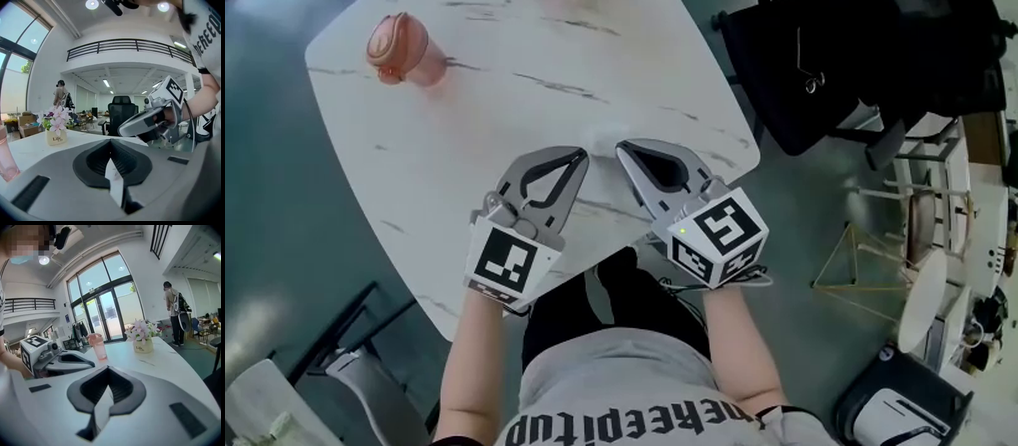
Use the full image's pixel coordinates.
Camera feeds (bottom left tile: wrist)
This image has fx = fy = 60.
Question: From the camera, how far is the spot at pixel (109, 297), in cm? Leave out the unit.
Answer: 264.4

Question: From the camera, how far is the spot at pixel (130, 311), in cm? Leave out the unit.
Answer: 254.4

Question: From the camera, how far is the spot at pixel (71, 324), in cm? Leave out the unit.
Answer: 327.6

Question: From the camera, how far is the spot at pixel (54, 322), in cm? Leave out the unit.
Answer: 374.7

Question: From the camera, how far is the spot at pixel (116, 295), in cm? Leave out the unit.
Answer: 253.0

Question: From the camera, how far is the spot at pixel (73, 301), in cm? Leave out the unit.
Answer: 317.5

